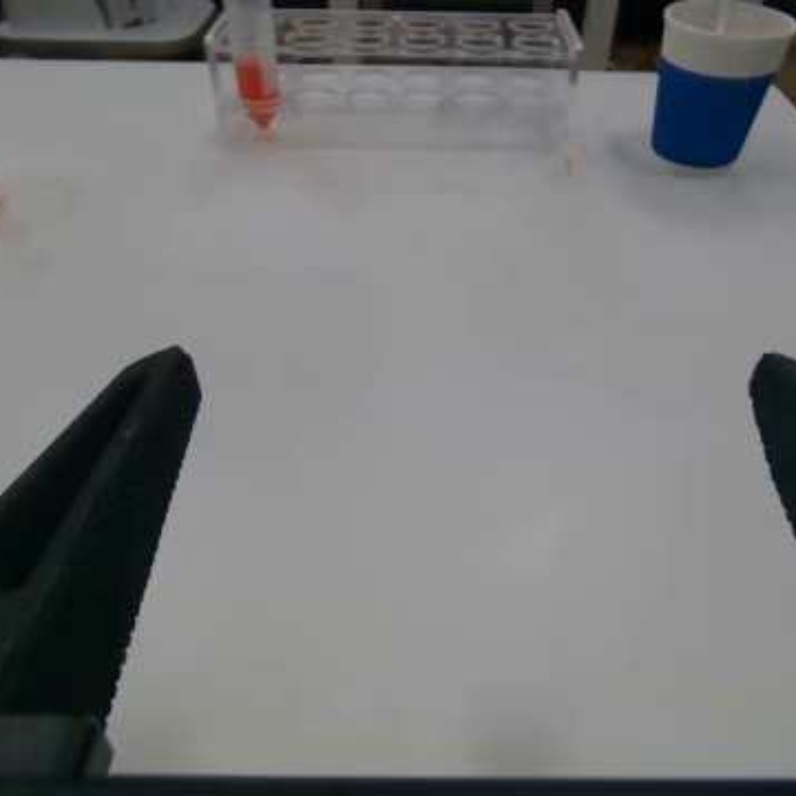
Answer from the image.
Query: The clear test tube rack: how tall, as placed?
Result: 66 mm
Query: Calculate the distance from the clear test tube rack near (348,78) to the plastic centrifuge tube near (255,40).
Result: 67 mm
